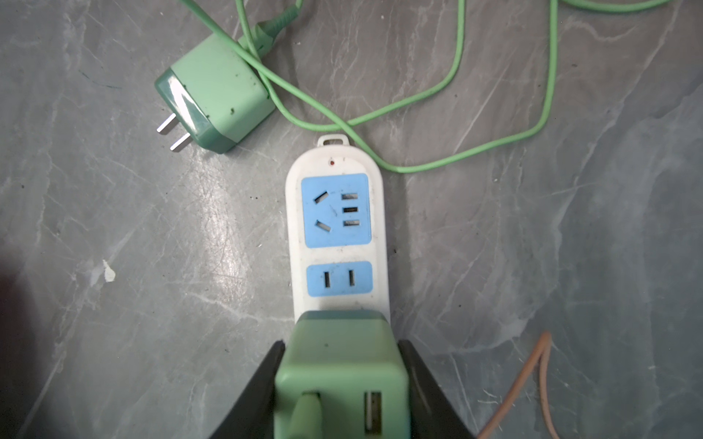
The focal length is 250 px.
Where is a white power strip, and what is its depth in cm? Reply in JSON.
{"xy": [333, 182], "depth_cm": 12.5}
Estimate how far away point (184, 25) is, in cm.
14.9
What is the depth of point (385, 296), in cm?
12.9
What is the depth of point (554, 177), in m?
0.15
